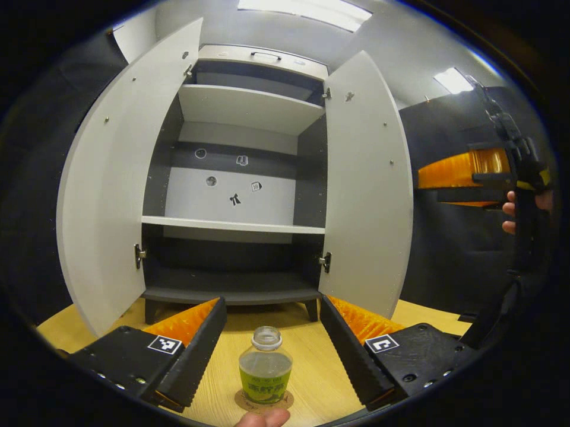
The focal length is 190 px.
Question: Measure how much further back the point at (250,111) is relative to the point at (134,288).
A) 67 centimeters B) 44 centimeters C) 29 centimeters
Answer: C)

Question: Tell me if the point at (230,191) is nearer to the camera than 50 centimeters.
A) Yes B) No
Answer: B)

Question: What's the distance to the point at (306,322) from the camera position?
A) 141 centimeters B) 81 centimeters C) 27 centimeters D) 47 centimeters
Answer: D)

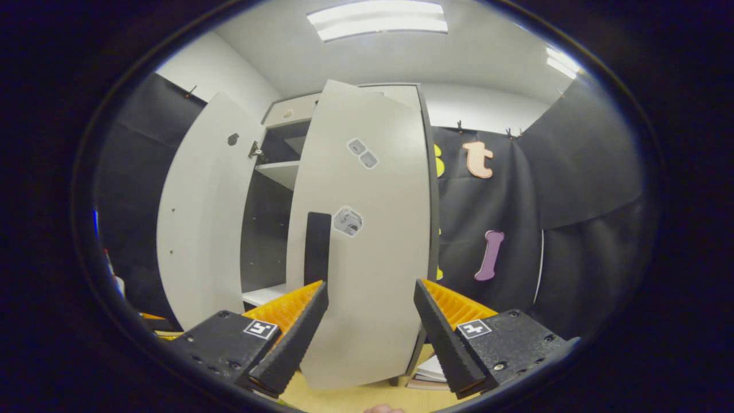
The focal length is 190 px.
Question: Measure how much further back the point at (465,86) is relative to the point at (233,185).
A) 35 centimeters B) 68 centimeters
Answer: B)

Question: Tell me if the point at (444,323) is nearer to the camera than 3.8 centimeters.
A) Yes B) No
Answer: B)

Question: What's the distance to the point at (359,80) from the camera position?
A) 350 centimeters B) 546 centimeters C) 143 centimeters D) 224 centimeters
Answer: C)

